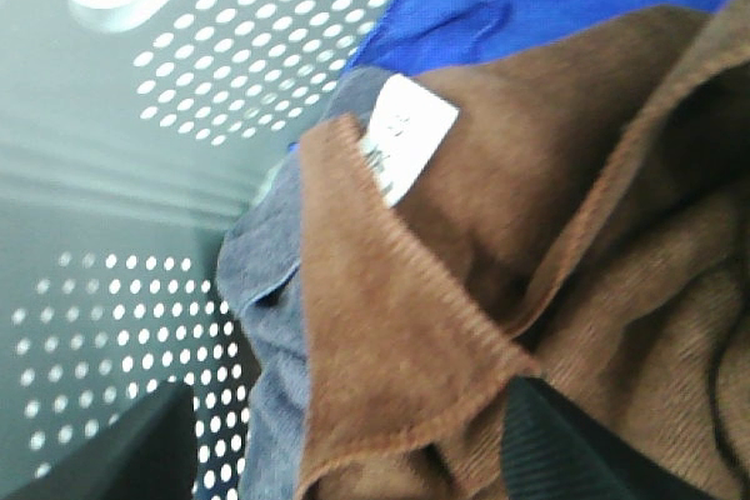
**Question:** Relative to my fingertips, how far to the side is the towel located at (x=599, y=264)? Answer in mm. Answer in a sentence.
**Answer:** The lateral offset of the towel located at (x=599, y=264) from the gripper fingertips is 64 millimetres right.

**Question:** Tell me whether the gray basket located at (x=86, y=238) sits left of the fingers.
**Answer:** Yep.

**Question:** In which lateral direction, left or right, does the blue cloth located at (x=450, y=26) sit relative to the gripper? Answer in a sentence.
**Answer:** In the photo, the blue cloth located at (x=450, y=26) is found to the right of the gripper.

**Question:** Ignoring left-right and up-down, how far ahead of the fingers along the approach axis is the towel located at (x=599, y=264)? Answer in mm. Answer in a sentence.
**Answer:** The axial distance from the jaws to the towel located at (x=599, y=264) is 43 millimetres.

**Question:** The blue cloth located at (x=450, y=26) - up or down from the tool axis in the wrist image? Answer in a sentence.
**Answer:** Aiming the end effector at the blue cloth located at (x=450, y=26) requires, in the camera image, a move up.

**Question:** Tell me the along-axis distance from the gripper's tips to the gray basket located at (x=86, y=238). Answer in mm. Answer in a sentence.
**Answer:** Depth-wise, along the approach, the gray basket located at (x=86, y=238) lies in front of the fingers by 128 millimetres.

